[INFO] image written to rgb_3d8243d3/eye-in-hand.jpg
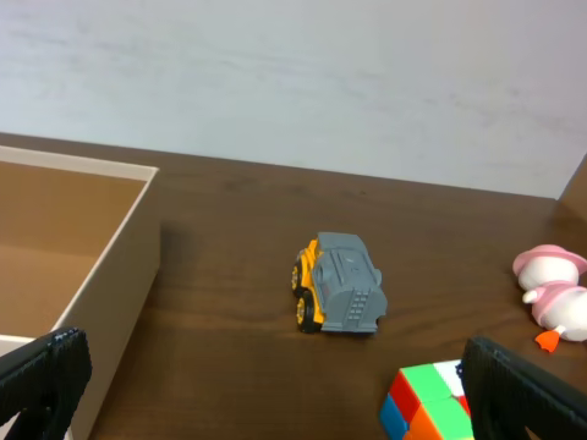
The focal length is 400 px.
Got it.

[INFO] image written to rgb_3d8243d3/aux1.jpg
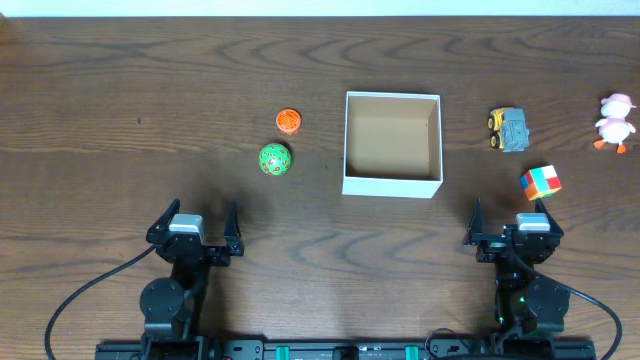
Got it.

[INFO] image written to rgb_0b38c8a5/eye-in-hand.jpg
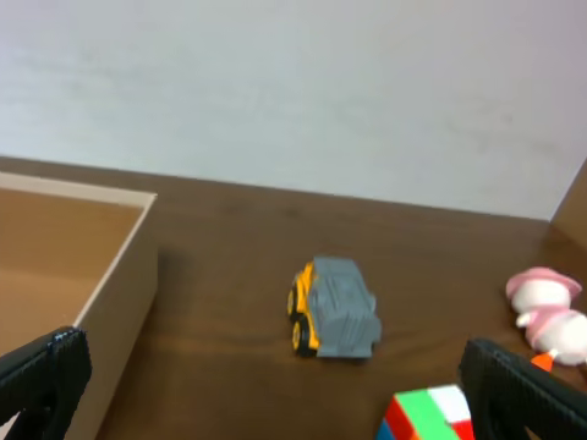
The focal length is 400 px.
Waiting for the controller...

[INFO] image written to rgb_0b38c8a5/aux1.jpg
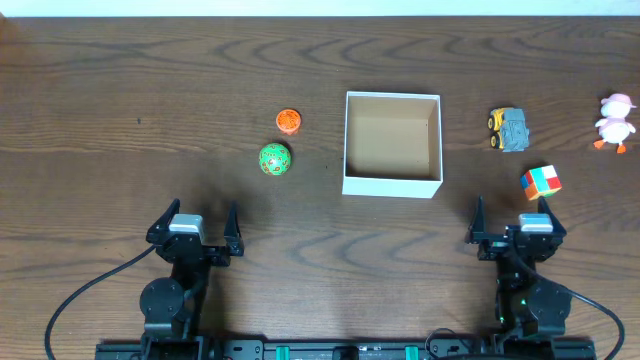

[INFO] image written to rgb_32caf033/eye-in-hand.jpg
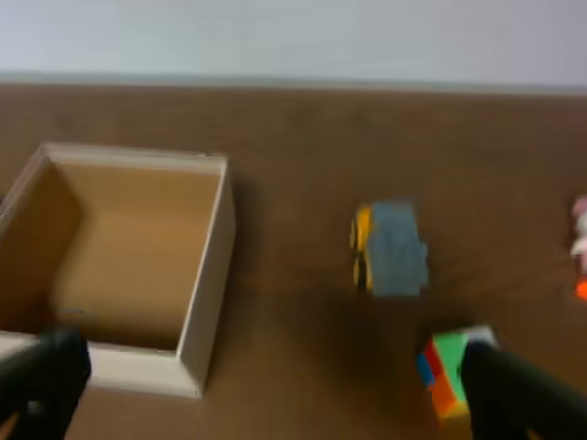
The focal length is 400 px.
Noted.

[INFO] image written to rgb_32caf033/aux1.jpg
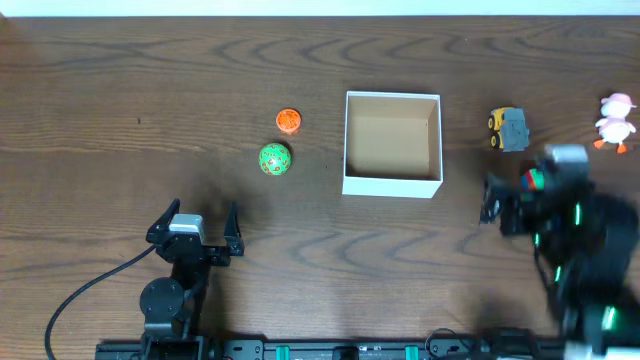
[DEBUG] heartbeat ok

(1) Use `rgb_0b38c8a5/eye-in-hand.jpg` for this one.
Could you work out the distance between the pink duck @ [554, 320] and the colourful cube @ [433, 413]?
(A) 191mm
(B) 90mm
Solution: (A)
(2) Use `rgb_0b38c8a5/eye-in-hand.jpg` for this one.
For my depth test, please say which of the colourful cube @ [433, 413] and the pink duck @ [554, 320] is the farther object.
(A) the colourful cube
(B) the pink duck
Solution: (B)
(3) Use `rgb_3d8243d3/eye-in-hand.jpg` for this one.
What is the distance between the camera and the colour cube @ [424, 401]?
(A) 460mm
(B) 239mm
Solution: (B)
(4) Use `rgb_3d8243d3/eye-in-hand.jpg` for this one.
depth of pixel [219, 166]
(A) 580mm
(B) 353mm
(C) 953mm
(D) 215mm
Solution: (A)
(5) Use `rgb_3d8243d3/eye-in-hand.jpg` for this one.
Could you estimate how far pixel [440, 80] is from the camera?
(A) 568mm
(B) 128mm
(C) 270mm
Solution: (A)
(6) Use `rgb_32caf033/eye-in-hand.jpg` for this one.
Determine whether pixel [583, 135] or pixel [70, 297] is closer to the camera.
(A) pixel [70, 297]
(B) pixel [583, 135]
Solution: (A)
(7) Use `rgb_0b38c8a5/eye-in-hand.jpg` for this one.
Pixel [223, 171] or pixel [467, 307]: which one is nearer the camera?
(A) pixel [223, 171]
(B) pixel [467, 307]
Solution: (B)
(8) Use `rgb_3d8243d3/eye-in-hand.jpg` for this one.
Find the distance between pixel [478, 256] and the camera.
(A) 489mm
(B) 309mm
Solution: (A)
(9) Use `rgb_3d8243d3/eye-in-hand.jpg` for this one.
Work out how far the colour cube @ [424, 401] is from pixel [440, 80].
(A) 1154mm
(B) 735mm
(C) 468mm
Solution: (C)
